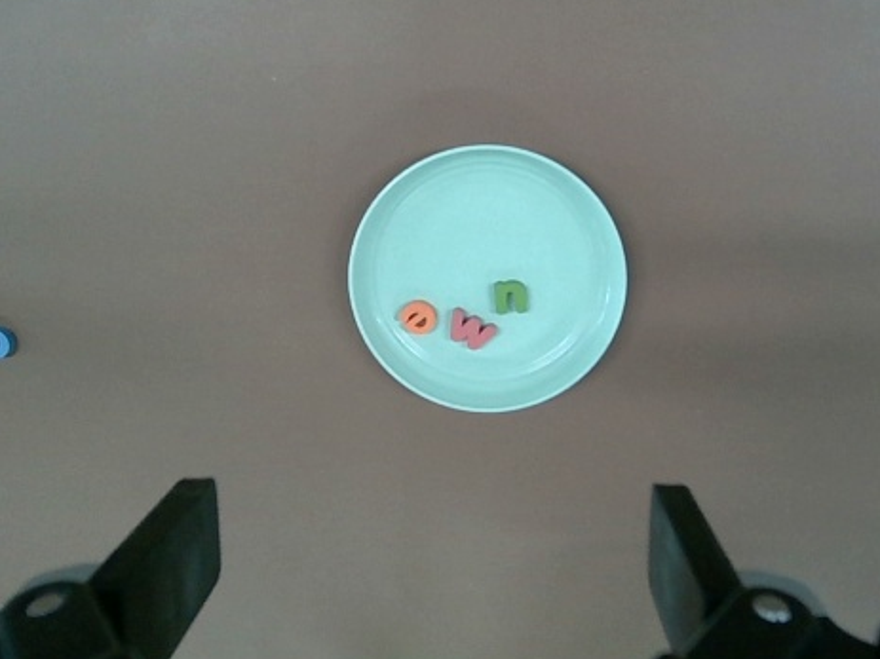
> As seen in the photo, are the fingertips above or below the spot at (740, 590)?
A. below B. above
B.
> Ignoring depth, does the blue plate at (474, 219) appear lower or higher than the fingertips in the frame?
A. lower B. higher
B.
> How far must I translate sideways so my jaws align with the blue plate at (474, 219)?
Right 3 millimetres.
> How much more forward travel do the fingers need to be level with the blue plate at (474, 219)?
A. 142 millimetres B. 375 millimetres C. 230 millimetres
B.
